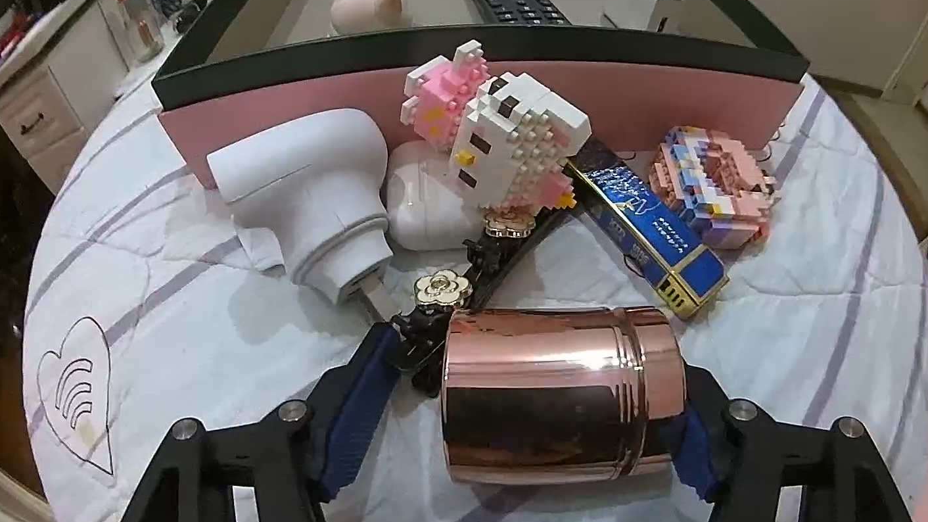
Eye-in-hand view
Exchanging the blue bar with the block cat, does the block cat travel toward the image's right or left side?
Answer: right
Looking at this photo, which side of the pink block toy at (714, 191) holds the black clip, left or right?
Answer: left
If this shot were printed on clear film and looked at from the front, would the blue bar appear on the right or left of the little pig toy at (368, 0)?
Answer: right
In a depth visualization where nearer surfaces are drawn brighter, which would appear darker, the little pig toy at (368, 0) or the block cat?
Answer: the little pig toy
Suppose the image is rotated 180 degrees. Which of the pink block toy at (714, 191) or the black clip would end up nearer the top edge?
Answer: the black clip
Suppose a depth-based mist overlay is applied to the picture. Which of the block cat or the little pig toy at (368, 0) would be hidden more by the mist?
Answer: the little pig toy
